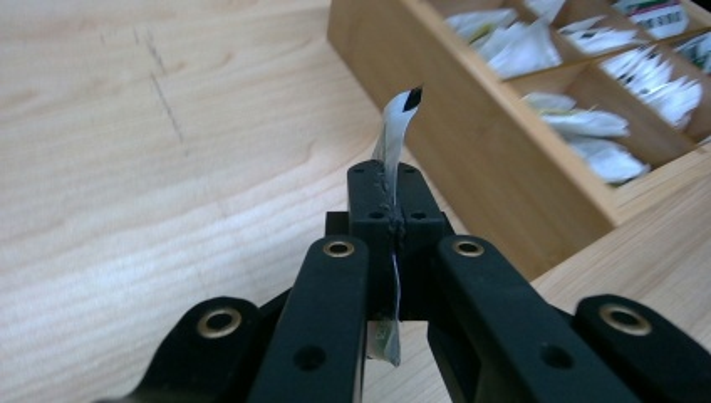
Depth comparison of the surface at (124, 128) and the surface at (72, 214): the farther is the surface at (124, 128).
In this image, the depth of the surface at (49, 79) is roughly 213 mm.
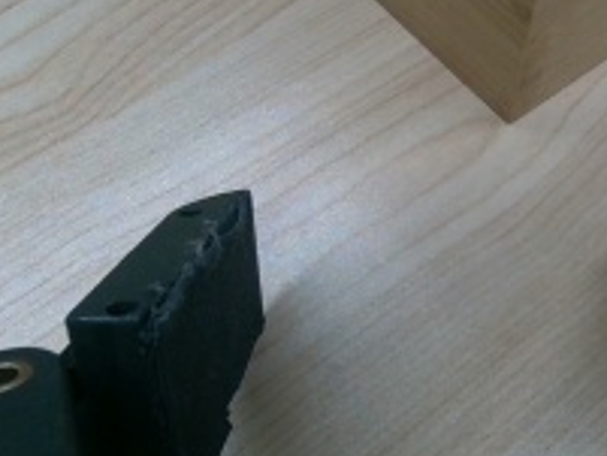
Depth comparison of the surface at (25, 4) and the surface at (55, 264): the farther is the surface at (25, 4).
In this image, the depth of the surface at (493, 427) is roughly 93 mm.
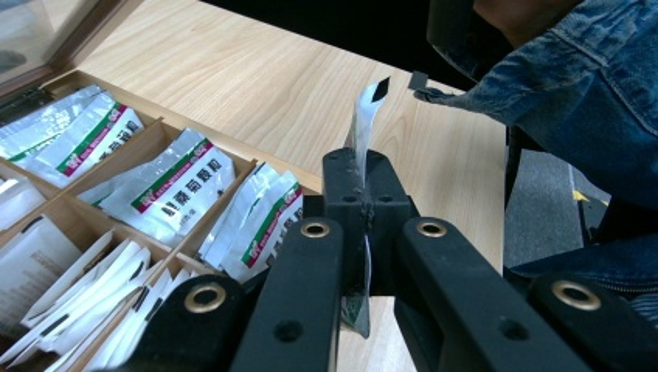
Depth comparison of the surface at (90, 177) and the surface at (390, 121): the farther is the surface at (390, 121).
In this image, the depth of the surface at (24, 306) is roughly 161 mm.
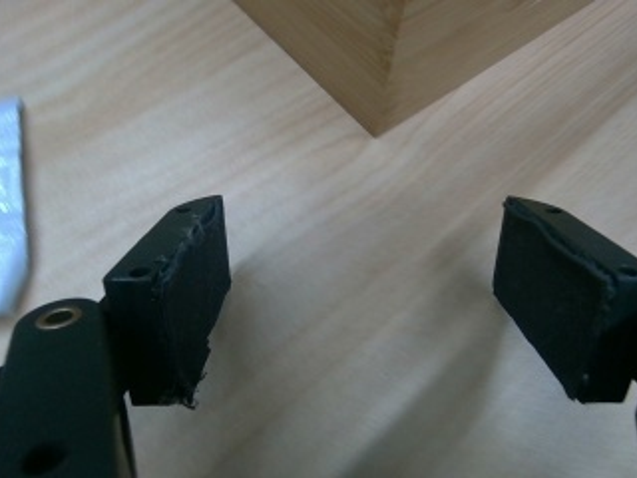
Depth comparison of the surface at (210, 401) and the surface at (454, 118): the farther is the surface at (454, 118).
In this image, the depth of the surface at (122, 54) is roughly 136 mm.
